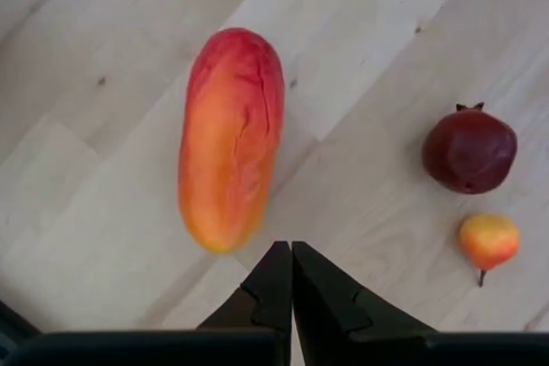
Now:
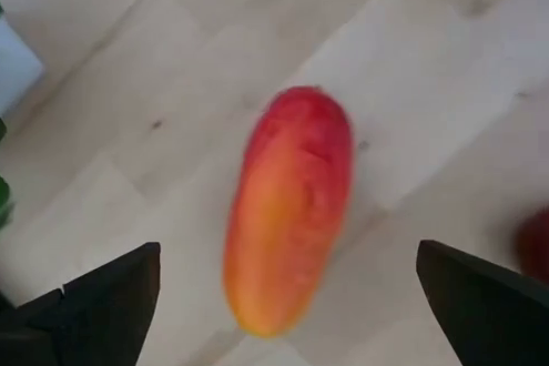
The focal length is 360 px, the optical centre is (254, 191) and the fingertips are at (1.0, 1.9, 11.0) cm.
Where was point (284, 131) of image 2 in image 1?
[221, 63]
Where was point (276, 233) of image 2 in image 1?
[223, 152]
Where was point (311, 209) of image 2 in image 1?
[251, 128]
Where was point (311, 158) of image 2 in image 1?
[246, 84]
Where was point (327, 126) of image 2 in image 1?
[257, 56]
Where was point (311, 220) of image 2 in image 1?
[252, 138]
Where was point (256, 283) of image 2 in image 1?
[211, 202]
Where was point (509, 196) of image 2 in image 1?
[417, 118]
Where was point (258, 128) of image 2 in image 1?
[197, 66]
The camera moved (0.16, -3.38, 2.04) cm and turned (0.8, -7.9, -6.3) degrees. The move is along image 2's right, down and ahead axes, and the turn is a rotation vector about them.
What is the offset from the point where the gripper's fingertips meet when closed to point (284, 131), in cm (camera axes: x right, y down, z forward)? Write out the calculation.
In image 1: (221, 63)
Lens distortion: small
Without the rotation = (221, 63) rotated by (-0.8, 7.9, 6.3) degrees = (285, 69)
Disparity in y = 69 - 131 = -62 px
Pixels from centre = 69 - 191 = -122 px
Depth = (focal length * move down - pixels from centre * move ahead) / disparity = (360 * (-3.38) - (-122) * 2.04) / (-62) = (-1216.8 - (-248.88)) / (-62) = -967.92 / (-62) = 15.6 cm
Right of the camera = (x - centre x) * depth / focal length = (284 - 254) * 15.6 / 360 = 1.3 cm
Down from the camera = (y - centre y) * depth / focal length = (131 - 191) * 15.6 / 360 = -2.6 cm
Offset = (right, down, depth) - fingertips = (1.3, -2.6, 15.6) - (1.0, 1.9, 11.0) = (0.3, -4.5, 4.6) cm
Between the fingers? no
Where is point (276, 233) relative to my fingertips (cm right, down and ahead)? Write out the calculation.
In image 1: (223, 152)
Lens distortion: small
Without the rotation = (223, 152) rotated by (-0.8, 7.9, 6.3) degrees = (277, 157)
Disparity in y = 157 - 233 = -76 px
Pixels from centre = 157 - 191 = -34 px
Depth = (focal length * move down - pixels from centre * move ahead) / disparity = (360 * (-3.38) - (-34) * 2.04) / (-76) = (-1216.8 - (-69.36)) / (-76) = -1147.44 / (-76) = 15.1 cm
Right of the camera = (x - centre x) * depth / focal length = (276 - 254) * 15.1 / 360 = 0.9 cm
Down from the camera = (y - centre y) * depth / focal length = (233 - 191) * 15.1 / 360 = 1.8 cm
Offset = (right, down, depth) - fingertips = (0.9, 1.8, 15.1) - (1.0, 1.9, 11.0) = (-0.1, -0.1, 4.1) cm
Between the fingers? no
